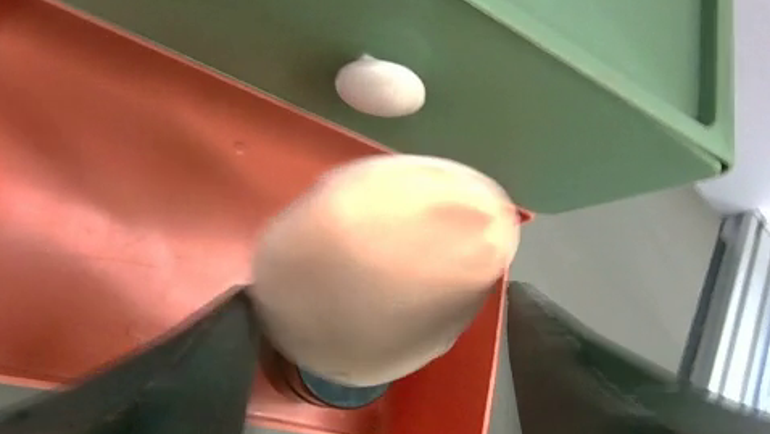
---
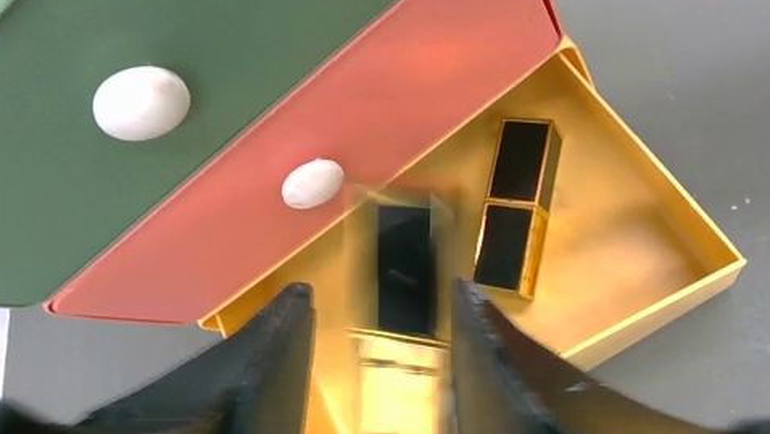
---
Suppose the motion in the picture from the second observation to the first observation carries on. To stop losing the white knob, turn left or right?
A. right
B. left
A. right
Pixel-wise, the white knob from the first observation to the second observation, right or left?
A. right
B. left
B. left
